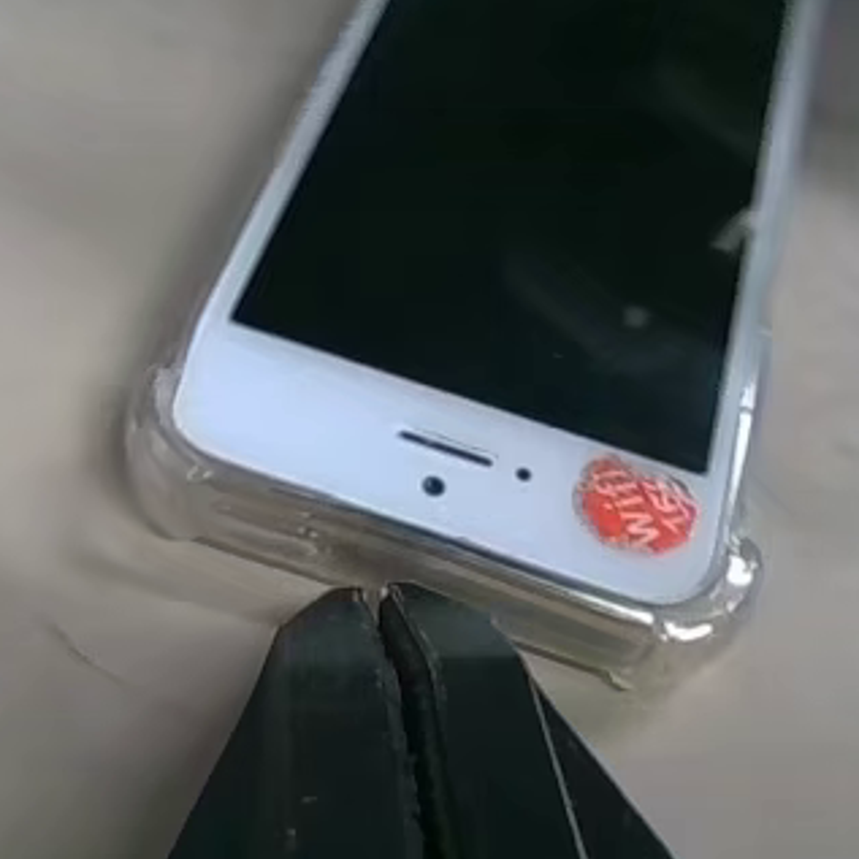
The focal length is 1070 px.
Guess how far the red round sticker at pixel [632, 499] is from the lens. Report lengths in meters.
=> 0.11
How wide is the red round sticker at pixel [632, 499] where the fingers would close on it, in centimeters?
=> 1
